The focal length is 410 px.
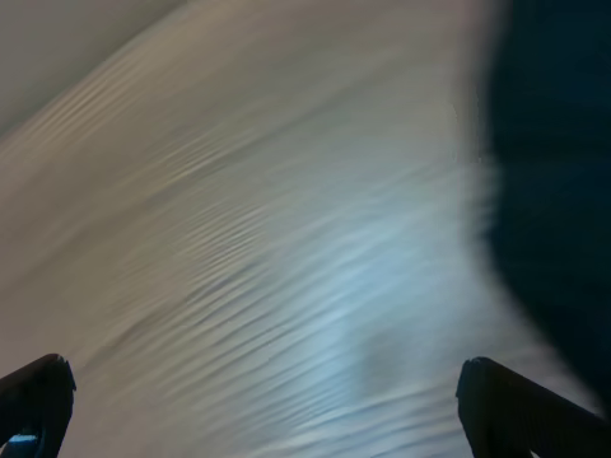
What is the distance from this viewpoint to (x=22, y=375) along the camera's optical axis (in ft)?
0.242

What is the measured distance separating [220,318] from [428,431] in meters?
0.158

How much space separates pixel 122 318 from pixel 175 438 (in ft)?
0.341

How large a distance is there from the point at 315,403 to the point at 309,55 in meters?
0.260

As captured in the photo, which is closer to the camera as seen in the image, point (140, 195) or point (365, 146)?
point (365, 146)

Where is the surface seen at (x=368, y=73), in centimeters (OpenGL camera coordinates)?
(4.6, 11.6, -31.1)

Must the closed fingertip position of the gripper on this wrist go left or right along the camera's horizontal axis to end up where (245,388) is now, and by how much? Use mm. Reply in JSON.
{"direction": "left", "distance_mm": 34}

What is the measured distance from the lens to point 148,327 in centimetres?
32.5

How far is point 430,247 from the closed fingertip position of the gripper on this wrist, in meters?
0.206

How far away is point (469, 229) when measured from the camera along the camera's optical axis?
27.4 cm

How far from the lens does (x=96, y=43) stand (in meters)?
0.380

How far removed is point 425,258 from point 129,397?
9.91 inches

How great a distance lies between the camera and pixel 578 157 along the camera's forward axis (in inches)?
10.40

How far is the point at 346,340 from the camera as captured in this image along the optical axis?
28.2cm

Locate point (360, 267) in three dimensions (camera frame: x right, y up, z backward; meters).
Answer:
(0.037, -0.027, -0.288)

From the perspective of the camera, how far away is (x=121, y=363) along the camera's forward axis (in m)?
0.326

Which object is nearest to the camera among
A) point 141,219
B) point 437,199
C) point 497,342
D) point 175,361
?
point 497,342

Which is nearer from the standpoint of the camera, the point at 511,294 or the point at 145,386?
the point at 511,294

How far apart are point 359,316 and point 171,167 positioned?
0.652 ft

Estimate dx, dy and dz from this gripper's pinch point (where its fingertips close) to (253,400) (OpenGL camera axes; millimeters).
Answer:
(-27, -88, -197)

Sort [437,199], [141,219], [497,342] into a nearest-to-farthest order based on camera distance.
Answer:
[497,342] < [437,199] < [141,219]

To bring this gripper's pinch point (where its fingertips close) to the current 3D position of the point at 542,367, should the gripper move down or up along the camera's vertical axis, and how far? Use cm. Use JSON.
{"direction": "down", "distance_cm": 4.5}

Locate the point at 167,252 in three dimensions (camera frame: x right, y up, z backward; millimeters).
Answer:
(-114, -20, -332)

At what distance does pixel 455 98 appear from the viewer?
0.954ft

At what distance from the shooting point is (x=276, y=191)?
31.5 cm

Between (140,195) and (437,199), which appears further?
(140,195)

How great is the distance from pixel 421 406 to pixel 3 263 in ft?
1.309
